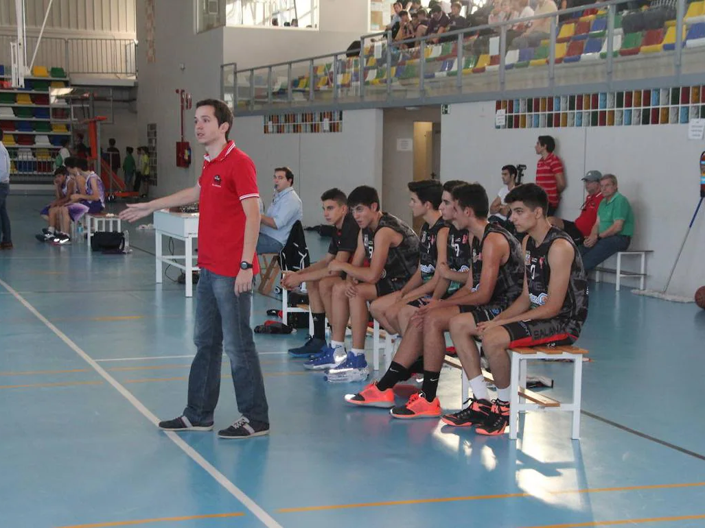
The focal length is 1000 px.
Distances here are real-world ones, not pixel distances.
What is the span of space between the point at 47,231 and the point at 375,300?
444 inches

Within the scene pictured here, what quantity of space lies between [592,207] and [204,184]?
26.1ft

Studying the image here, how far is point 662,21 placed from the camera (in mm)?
11436

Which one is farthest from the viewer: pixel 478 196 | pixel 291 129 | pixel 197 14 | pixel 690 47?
pixel 197 14

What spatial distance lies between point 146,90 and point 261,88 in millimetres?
9151

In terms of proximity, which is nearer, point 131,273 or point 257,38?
point 131,273

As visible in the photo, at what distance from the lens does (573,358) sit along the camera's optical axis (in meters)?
5.66

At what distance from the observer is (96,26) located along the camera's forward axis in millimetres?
33060

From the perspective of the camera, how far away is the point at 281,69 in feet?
73.1

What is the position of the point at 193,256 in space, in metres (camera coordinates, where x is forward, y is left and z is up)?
(12.78, 2.02, 0.09)

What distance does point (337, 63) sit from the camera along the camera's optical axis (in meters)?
19.5

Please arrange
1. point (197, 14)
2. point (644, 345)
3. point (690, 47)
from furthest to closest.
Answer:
point (197, 14) > point (690, 47) > point (644, 345)

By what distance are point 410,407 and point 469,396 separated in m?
0.53

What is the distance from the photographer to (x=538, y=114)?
13668 mm

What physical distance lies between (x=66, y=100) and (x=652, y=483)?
28.9 metres

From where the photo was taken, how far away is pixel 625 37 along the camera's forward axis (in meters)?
11.9

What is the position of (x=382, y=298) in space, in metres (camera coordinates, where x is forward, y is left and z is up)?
(6.94, -0.21, -0.24)

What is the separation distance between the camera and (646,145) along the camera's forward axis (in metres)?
11.9

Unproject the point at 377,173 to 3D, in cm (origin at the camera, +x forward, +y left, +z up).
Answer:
(1842, -46, 168)

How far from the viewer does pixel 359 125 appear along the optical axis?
1880 centimetres

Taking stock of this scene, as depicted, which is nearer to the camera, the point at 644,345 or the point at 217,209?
the point at 217,209

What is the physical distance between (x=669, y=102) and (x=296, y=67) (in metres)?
11.4

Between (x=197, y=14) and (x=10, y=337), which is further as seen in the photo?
(x=197, y=14)
